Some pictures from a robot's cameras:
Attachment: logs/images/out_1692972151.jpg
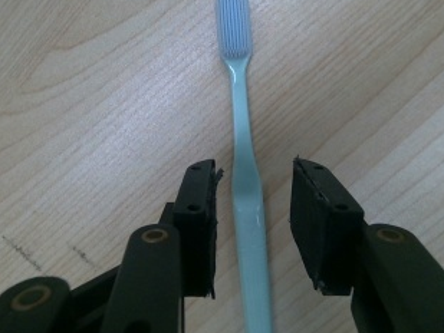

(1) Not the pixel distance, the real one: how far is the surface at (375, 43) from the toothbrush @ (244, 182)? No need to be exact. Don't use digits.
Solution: seven centimetres
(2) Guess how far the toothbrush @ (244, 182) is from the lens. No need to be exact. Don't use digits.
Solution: thirteen centimetres
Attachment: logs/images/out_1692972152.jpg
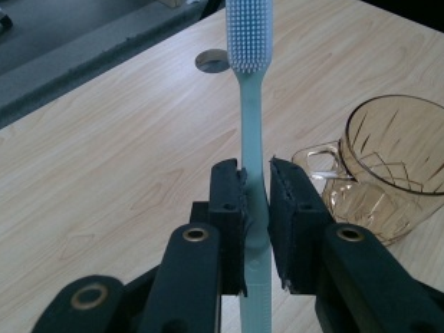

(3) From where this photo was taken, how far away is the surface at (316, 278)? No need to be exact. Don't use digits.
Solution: eight centimetres
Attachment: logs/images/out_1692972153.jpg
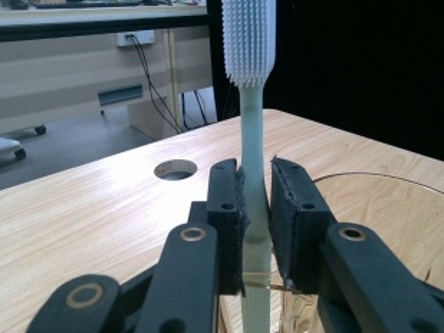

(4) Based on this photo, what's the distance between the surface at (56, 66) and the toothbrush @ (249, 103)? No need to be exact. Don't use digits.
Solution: one hundred thirty-three centimetres
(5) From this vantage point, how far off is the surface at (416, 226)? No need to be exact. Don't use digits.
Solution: fifteen centimetres
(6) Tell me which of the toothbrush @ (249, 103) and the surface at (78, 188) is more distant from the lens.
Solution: the surface at (78, 188)
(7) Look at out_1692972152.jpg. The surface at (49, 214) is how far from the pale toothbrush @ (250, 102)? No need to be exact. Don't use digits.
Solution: twenty-six centimetres
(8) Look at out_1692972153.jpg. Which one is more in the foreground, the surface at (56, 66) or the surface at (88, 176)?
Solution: the surface at (88, 176)
